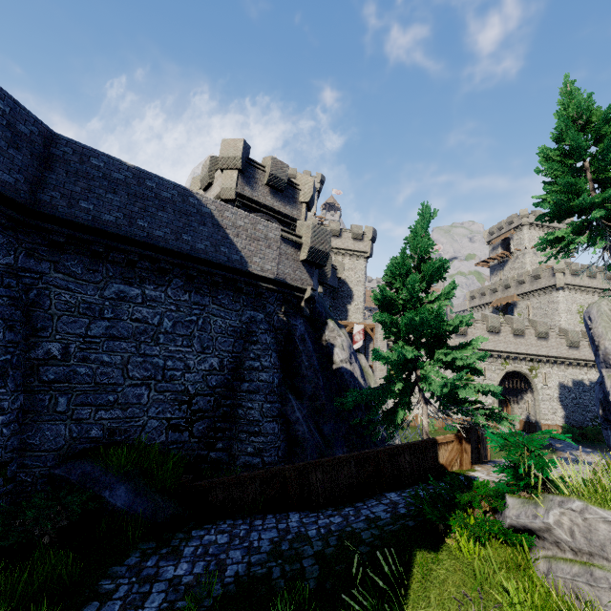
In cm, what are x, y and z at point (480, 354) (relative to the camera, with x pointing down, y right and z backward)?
(171, 610, -1063)

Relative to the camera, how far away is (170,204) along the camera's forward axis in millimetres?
11062

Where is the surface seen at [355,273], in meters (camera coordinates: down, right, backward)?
(-4.14, 6.49, -39.56)

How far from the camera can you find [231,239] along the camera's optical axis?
1245 centimetres

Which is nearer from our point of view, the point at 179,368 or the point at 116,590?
the point at 116,590

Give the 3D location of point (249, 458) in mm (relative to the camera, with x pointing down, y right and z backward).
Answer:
(5494, -2002, -10953)

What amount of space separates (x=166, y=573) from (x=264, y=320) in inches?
351

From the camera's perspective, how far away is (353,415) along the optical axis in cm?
1384

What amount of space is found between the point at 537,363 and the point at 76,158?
42751mm

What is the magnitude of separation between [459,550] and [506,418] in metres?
6.48

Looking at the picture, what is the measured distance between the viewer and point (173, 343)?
1107cm

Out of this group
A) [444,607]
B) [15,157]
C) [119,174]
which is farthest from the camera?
[119,174]

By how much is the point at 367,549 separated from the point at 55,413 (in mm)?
9064

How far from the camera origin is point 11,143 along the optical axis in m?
8.04

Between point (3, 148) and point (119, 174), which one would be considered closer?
point (3, 148)

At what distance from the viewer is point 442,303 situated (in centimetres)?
1186

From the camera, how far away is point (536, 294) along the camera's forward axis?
1955 inches

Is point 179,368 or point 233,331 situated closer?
point 179,368

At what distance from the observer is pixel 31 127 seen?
27.9ft

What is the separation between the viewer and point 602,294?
153 feet

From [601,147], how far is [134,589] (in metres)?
24.5

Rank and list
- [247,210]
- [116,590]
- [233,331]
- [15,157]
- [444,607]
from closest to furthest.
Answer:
[444,607] < [116,590] < [15,157] < [233,331] < [247,210]

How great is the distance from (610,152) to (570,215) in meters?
3.42
